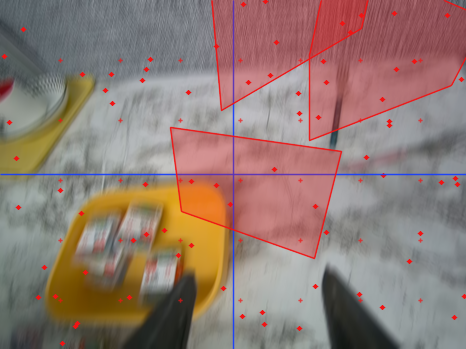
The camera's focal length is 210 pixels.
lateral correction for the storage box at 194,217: left
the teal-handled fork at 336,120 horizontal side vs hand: right
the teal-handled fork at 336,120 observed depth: 41 centimetres
